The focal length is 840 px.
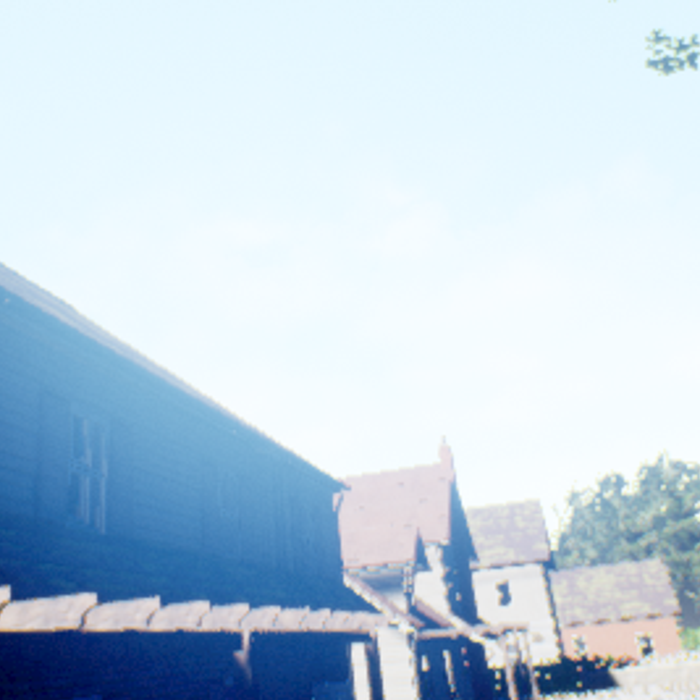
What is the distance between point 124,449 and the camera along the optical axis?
41.4ft

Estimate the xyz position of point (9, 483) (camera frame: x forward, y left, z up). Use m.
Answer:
(9.89, 3.99, -1.47)

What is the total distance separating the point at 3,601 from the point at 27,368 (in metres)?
6.86

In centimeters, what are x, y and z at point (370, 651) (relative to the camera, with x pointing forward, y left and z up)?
(1223, -23, -399)

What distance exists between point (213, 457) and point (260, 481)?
8.23 ft

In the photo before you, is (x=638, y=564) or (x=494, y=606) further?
(x=638, y=564)

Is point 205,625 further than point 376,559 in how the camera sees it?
No

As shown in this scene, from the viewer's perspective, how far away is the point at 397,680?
29575 mm

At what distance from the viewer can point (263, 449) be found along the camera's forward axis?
18.3 meters

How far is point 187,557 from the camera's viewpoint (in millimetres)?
13788

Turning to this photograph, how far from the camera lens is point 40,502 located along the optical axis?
10395 mm

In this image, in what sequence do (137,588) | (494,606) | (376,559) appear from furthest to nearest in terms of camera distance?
(494,606), (376,559), (137,588)

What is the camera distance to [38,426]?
1060 cm

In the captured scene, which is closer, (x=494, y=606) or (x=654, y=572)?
(x=494, y=606)

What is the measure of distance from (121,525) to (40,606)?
7.46 meters

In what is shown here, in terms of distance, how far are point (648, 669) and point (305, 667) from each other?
32405mm

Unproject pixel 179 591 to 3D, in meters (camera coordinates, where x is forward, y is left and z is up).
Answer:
(11.56, 2.29, -3.07)

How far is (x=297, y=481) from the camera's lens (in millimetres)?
20834

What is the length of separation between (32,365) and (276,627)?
4.60 m

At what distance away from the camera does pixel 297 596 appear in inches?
658

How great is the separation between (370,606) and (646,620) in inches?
2282

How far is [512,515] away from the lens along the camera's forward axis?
61.6 m

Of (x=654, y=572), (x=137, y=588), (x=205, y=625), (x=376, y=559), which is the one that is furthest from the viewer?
(x=654, y=572)
